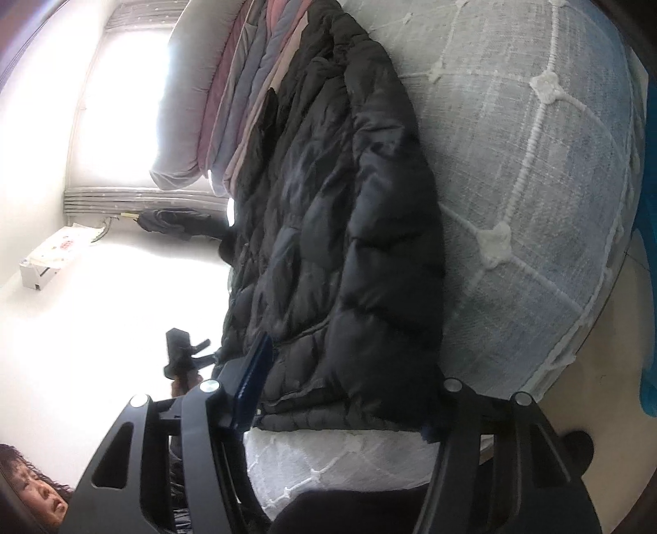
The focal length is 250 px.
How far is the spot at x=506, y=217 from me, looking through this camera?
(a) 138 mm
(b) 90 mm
(b)

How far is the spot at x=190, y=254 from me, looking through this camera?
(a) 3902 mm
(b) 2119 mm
(b)

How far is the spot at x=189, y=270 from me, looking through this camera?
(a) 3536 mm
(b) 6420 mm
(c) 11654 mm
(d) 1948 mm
(d)

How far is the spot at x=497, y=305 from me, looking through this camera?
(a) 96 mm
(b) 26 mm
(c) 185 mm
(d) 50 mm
(a)

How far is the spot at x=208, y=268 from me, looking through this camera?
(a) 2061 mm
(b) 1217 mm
(a)

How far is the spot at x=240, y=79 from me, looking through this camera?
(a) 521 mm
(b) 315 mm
(a)

